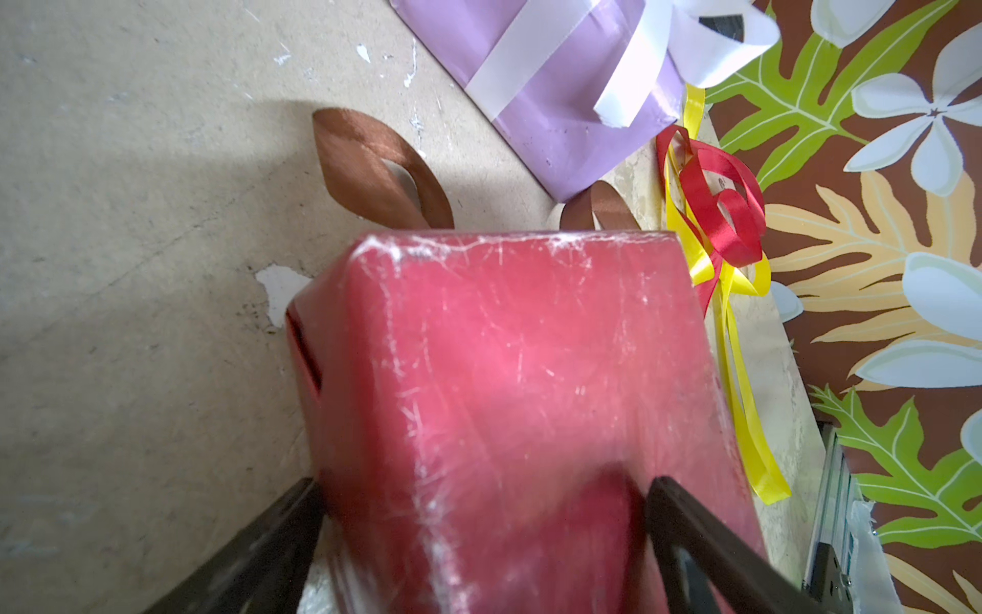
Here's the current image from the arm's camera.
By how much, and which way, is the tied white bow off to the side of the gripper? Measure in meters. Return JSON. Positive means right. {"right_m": 0.096}
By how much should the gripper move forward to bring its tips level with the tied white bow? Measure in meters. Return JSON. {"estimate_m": 0.118}
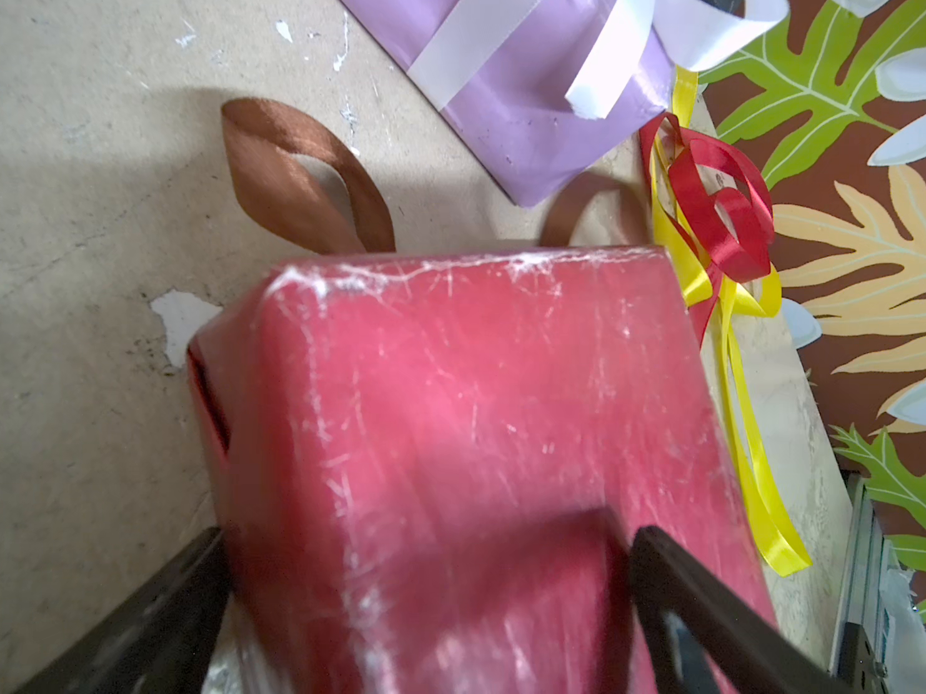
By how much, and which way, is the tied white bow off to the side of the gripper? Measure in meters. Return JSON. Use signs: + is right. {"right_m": 0.097}
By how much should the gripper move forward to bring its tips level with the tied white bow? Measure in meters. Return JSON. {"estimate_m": 0.117}
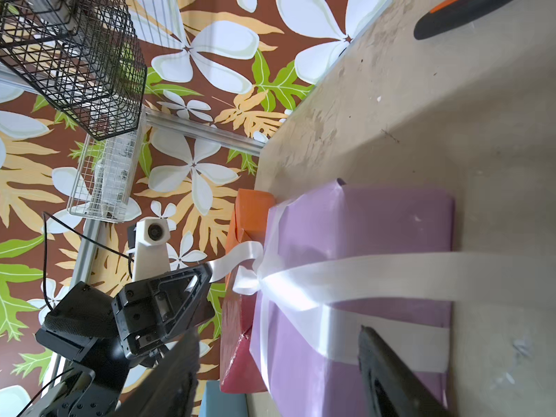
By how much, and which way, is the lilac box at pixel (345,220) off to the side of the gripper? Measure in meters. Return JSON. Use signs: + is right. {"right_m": 0.034}
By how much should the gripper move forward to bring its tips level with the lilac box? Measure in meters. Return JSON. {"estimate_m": 0.042}
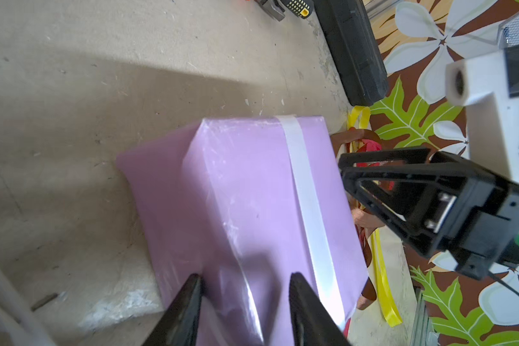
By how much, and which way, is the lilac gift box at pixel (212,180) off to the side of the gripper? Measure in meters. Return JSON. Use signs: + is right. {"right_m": -0.015}
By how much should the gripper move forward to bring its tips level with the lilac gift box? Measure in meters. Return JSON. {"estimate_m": 0.013}
